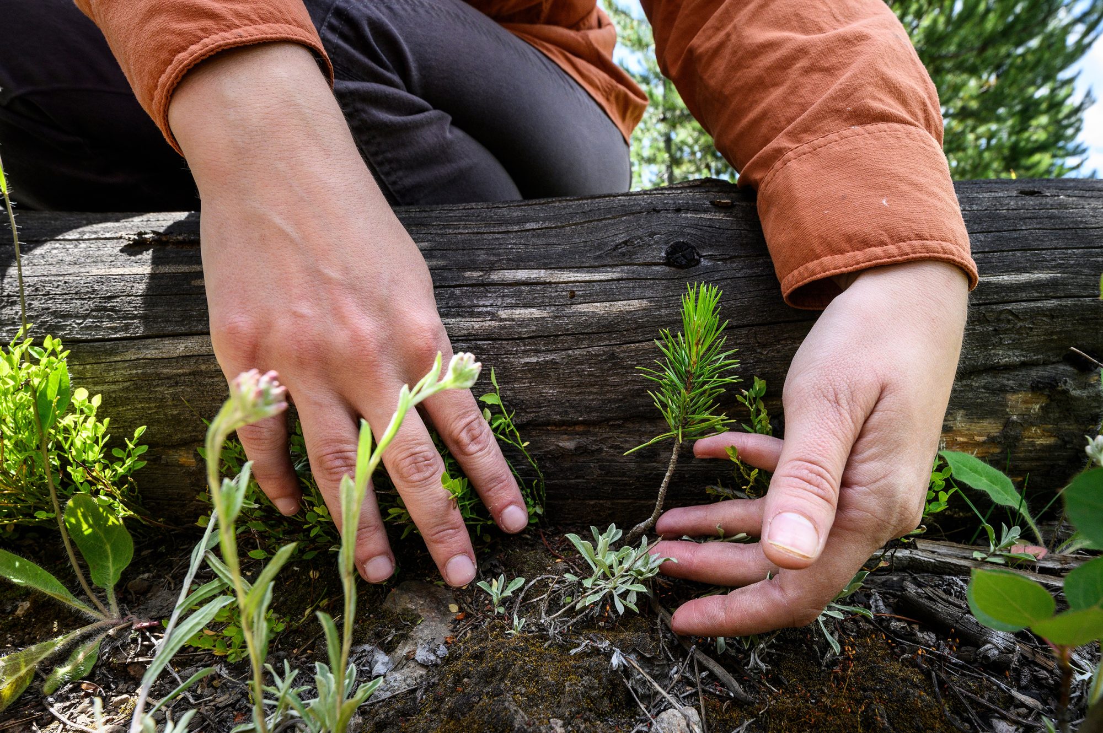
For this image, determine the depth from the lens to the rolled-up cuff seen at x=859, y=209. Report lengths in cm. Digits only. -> 30
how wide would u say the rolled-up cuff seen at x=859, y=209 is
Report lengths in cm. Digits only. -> 9
